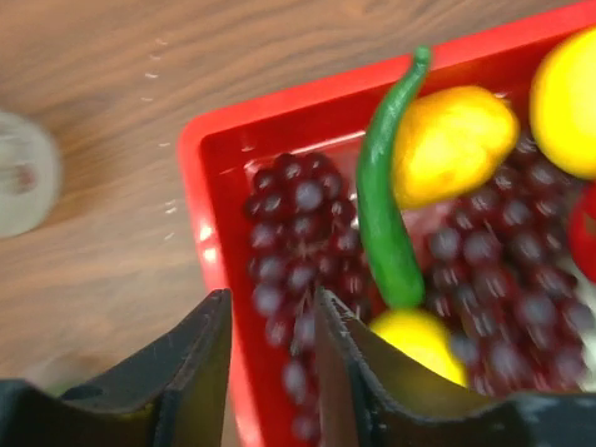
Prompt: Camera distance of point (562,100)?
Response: Looks like 0.253m.

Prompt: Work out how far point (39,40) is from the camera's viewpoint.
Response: Somewhere near 0.400m.

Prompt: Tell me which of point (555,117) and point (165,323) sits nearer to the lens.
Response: Point (555,117), by the look of it.

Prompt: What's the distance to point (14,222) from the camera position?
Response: The camera is 0.370m from point (14,222).

